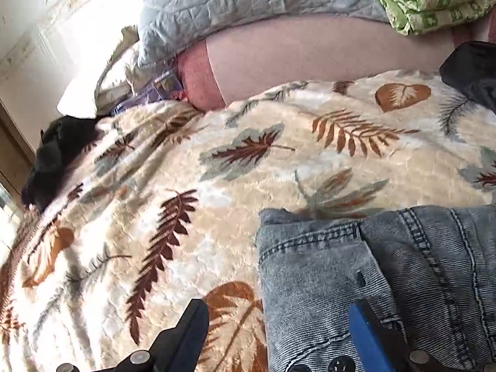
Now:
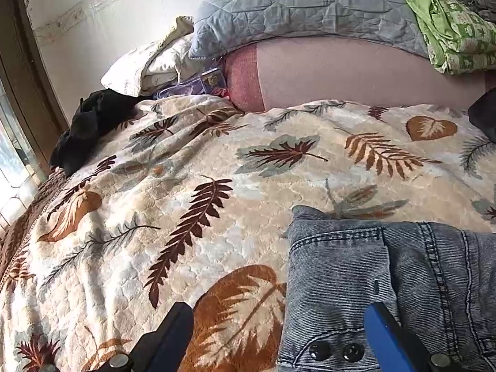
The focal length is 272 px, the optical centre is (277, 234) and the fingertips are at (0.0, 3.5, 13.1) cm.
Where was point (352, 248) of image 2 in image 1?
[325, 250]
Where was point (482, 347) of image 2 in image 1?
[494, 347]
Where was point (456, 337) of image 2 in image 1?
[466, 337]
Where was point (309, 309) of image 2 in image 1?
[283, 329]
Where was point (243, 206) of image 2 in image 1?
[210, 218]
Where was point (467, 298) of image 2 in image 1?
[473, 283]
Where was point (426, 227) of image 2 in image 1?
[409, 214]
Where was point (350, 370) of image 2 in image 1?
out of view
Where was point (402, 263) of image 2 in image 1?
[389, 257]
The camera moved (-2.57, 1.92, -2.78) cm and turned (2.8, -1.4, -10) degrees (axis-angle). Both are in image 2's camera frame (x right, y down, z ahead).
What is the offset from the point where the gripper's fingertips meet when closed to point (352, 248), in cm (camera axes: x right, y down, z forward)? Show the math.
Match in image 1: (325, 250)
Lens distortion: small
Corrected for the turn = (325, 250) rotated by (-2.8, 1.4, 10) degrees = (327, 272)
Disparity in x = 327 - 352 = -25 px
Pixels from centre = 327 - 277 = 50 px
Depth = (focal length * move right - pixels from centre * move ahead) / disparity = (272 * (-2.57) - 50 * (-2.78)) / (-25) = (-699.04 - (-139)) / (-25) = -560.04 / (-25) = 22.4 cm
Right of the camera ~ 6.4 cm
Down from the camera ~ 1.2 cm
From the fingertips = (right, down, depth) - fingertips = (6.4, 1.2, 22.4) - (0.0, 3.5, 13.1) = (6.4, -2.3, 9.3) cm
Between the fingers? no
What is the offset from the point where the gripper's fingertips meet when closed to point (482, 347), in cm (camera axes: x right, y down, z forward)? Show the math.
Match in image 1: (494, 347)
Lens distortion: too large to triangulate
Depth by eye ~ 14.6 cm
Right of the camera ~ 15.2 cm
Down from the camera ~ 8.4 cm
From the fingertips = (right, down, depth) - fingertips = (15.2, 8.4, 14.6) - (0.0, 3.5, 13.1) = (15.2, 4.9, 1.5) cm
Between the fingers? no
